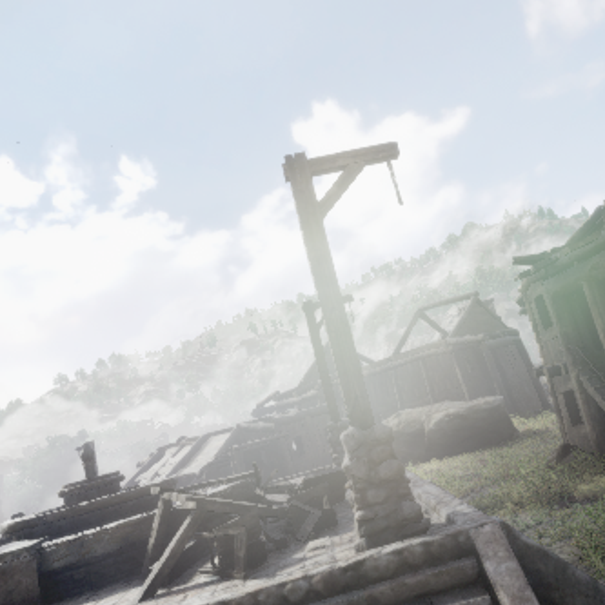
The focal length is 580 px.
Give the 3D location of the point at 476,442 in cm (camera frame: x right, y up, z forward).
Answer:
(775, -607, 2558)

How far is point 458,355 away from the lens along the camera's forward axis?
34.3m

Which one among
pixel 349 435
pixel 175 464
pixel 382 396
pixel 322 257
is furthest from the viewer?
pixel 382 396

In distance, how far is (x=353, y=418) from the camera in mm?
6911

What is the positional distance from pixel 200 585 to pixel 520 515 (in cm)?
807

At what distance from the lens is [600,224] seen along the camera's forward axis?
26.8 metres

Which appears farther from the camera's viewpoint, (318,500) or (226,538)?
(318,500)

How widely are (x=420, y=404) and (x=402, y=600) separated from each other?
1241 inches

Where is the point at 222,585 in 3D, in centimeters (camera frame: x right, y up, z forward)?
(-85, -312, 682)

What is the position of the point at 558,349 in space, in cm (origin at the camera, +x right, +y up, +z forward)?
(756, -136, 1672)

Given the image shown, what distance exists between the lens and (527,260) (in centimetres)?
1498

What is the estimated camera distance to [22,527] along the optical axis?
34.0ft

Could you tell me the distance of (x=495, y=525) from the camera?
18.9 ft

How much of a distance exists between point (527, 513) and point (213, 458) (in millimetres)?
16668

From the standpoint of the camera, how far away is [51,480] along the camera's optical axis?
3139 inches

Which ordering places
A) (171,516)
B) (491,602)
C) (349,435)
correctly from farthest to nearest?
(171,516) → (349,435) → (491,602)

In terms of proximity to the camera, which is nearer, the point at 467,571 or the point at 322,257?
the point at 467,571

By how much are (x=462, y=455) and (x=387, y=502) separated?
65.3 feet

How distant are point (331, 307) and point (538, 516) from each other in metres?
7.87

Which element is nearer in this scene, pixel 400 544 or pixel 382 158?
pixel 400 544

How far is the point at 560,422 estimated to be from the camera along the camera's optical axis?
57.2 feet

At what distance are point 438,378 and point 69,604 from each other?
2939cm

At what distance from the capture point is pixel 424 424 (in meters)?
26.0
